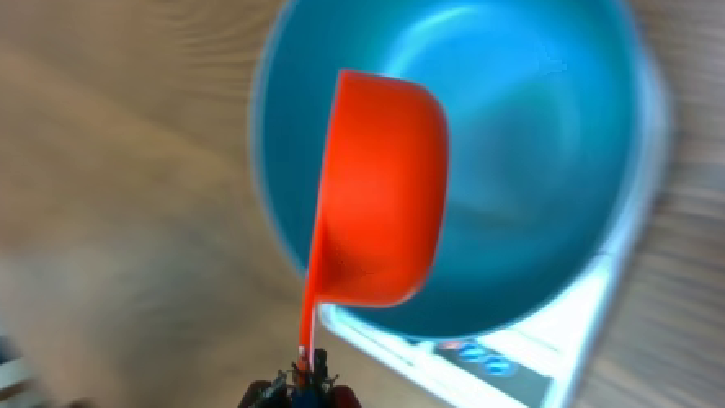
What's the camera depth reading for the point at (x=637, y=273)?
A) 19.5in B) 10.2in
B
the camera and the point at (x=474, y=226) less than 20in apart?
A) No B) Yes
B
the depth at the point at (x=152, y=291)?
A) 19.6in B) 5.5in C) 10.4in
A
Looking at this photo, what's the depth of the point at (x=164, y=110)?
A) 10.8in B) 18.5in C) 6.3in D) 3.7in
B
